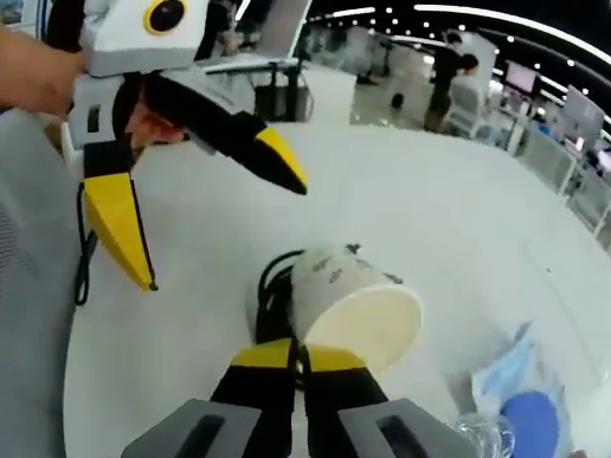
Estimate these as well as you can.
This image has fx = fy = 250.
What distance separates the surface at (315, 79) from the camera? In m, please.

1.663 m

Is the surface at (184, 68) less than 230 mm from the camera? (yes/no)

yes

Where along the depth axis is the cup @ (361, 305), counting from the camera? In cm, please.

11.3 cm

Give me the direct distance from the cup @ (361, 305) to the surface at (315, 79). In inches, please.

76.3 in

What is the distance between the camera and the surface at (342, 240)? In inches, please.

10.1 in

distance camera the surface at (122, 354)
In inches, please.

5.3 in

